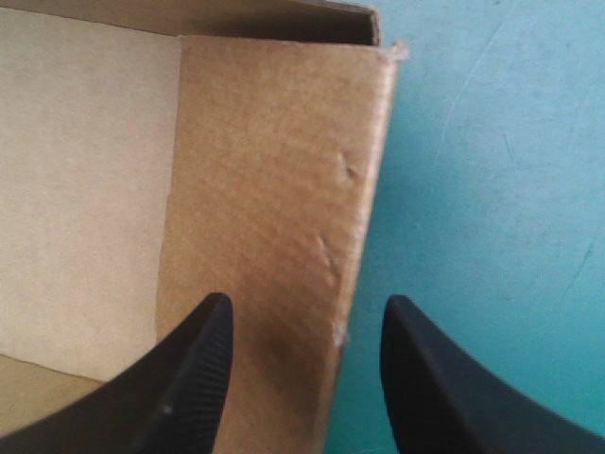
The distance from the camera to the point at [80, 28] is 20.2 cm.
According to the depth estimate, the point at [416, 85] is 18.7 cm from the camera.
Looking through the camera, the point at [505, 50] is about 17.9 cm away.
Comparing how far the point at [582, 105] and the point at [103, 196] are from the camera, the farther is the point at [103, 196].
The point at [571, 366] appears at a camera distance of 20.1 cm.
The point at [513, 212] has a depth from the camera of 19.1 cm.
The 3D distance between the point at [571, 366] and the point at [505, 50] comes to 13.5 cm.
